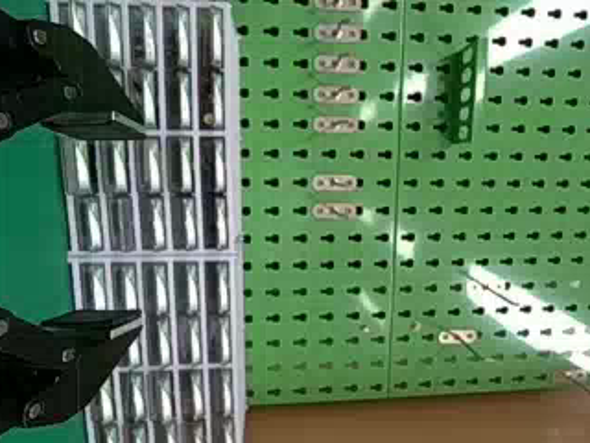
[request] Compare the depth of pixel x=478, y=61 and pixel x=563, y=250; which is closer to the camera?
[reply] pixel x=478, y=61
[request] Is the distance from the camera to pixel x=187, y=194 greater than the distance to pixel x=467, y=117? (Y/N)
[reply] N
[request] I'd like the distance from the camera to pixel x=382, y=207. Use centimetres. A rough figure will do. Number only.
[reply] 74
[request] How far is pixel x=279, y=41 from where the picture was taken? Use centimetres. A rough figure will do. Number only.
[reply] 69
[request] please estimate depth for pixel x=323, y=48
Use centimetres. A rough figure will do. Number only.
[reply] 69
[request] Pixel x=563, y=250 is how far from pixel x=279, y=41? Use centimetres. A rough figure will do. Number only.
[reply] 68
